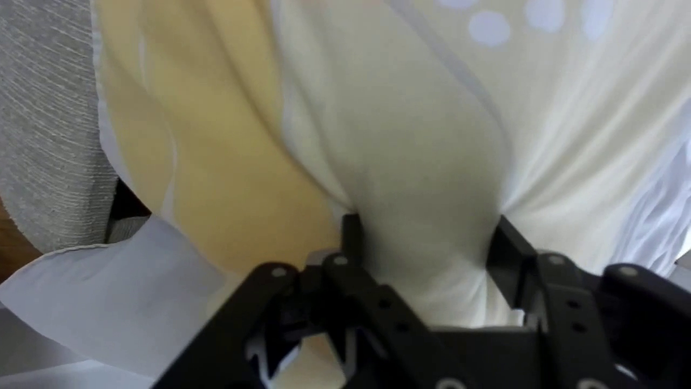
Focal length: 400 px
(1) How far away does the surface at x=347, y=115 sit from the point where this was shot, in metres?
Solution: About 0.140 m.
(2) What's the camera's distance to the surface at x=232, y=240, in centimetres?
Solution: I'd say 17.6 cm.
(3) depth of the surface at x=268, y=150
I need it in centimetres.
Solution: Roughly 15.9 cm.
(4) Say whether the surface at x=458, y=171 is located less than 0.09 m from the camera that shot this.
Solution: nope
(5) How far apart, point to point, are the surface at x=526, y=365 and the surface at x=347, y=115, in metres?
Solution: About 0.093 m, straight-line.
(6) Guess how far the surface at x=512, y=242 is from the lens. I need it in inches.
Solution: Somewhere near 5.5 in.
